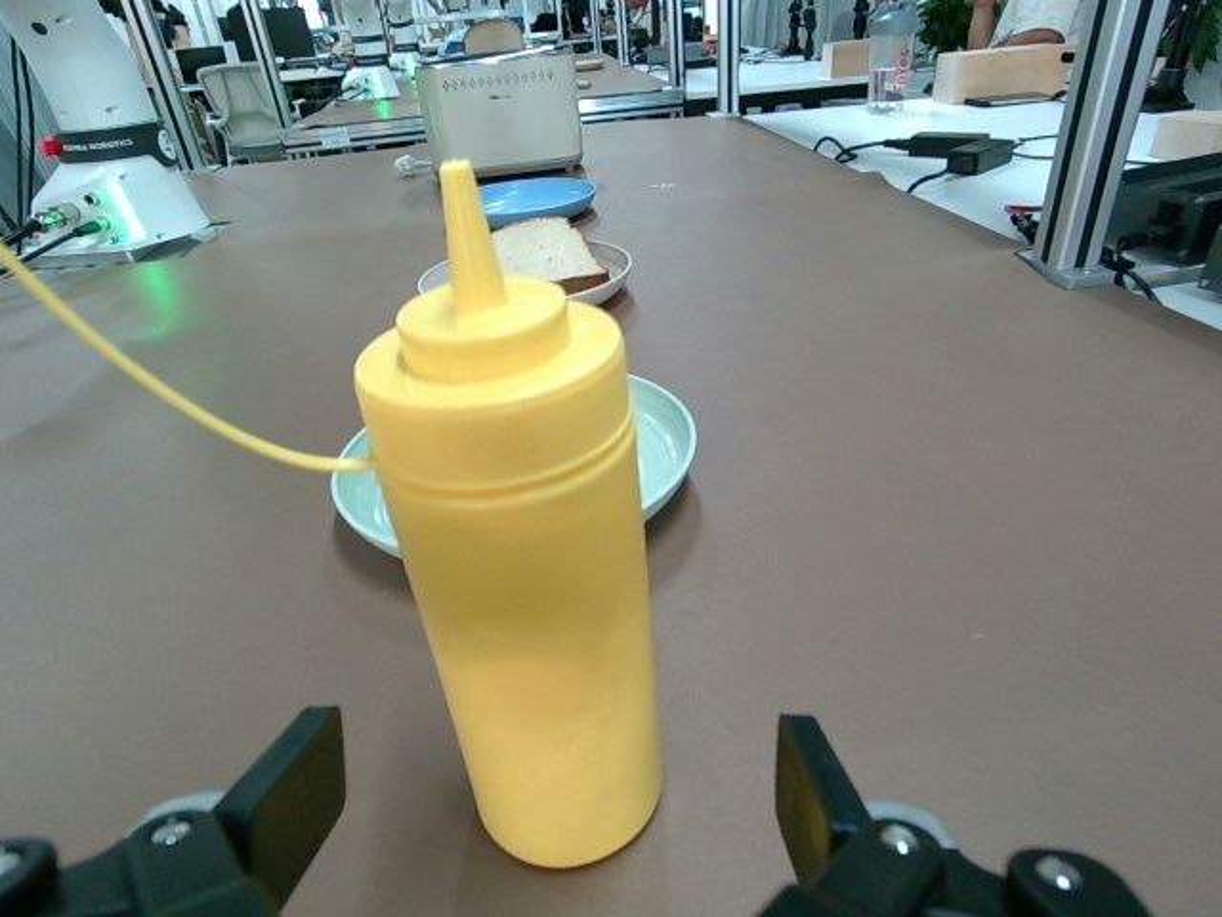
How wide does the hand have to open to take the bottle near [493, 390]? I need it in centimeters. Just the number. 5.8
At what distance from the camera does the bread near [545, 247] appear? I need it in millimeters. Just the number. 722
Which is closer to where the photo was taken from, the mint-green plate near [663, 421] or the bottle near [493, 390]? bottle
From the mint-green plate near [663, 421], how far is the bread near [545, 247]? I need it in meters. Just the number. 0.355
